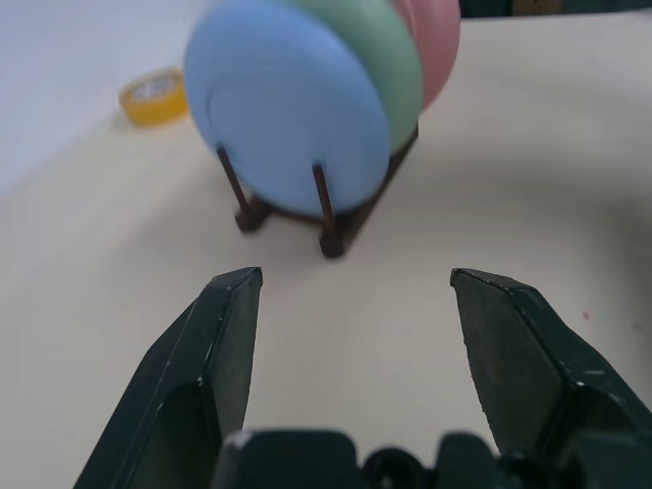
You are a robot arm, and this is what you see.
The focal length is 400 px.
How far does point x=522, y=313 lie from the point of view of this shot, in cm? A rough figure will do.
Approximately 7 centimeters.
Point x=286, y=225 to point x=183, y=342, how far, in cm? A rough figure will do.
My estimate is 32 centimeters.
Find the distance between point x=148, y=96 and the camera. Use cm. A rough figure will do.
Its depth is about 57 centimeters.
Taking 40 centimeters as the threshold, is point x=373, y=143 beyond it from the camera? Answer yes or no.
No.
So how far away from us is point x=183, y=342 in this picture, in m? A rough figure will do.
I'd say 0.07 meters.
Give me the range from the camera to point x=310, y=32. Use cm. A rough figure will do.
24 centimeters or so.
